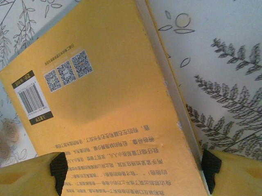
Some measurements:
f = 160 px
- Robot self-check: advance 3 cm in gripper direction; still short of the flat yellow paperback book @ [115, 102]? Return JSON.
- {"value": false}
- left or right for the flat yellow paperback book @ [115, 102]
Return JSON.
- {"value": "left"}
